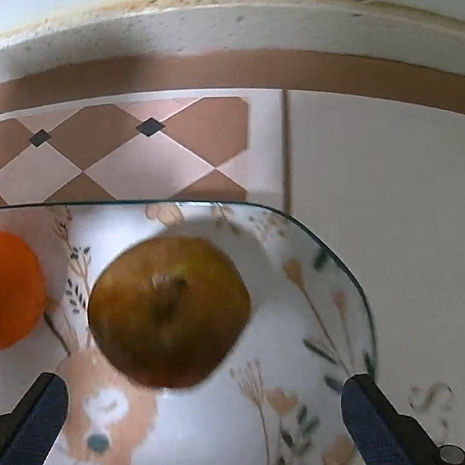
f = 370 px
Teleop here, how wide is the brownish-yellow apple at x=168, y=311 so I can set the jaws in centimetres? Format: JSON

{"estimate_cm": 5.4}

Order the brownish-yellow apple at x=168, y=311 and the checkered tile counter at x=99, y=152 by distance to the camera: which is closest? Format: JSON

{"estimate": "brownish-yellow apple"}

